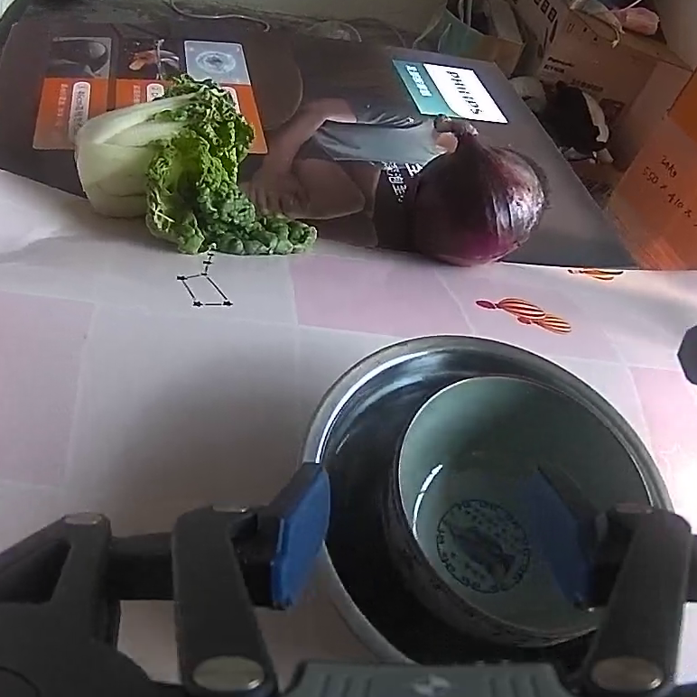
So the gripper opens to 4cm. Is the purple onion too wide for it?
Yes.

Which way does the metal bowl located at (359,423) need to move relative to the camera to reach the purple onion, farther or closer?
Farther.

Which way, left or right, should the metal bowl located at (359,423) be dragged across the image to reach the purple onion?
Right.

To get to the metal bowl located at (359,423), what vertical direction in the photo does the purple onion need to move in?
Down.

